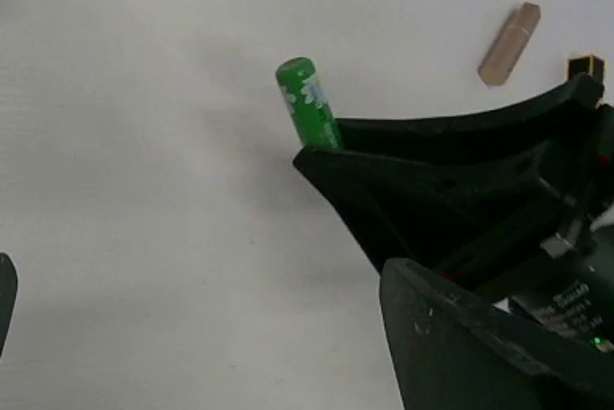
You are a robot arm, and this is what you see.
how far the peach stick from gripper fingers The gap is 0.426 m.
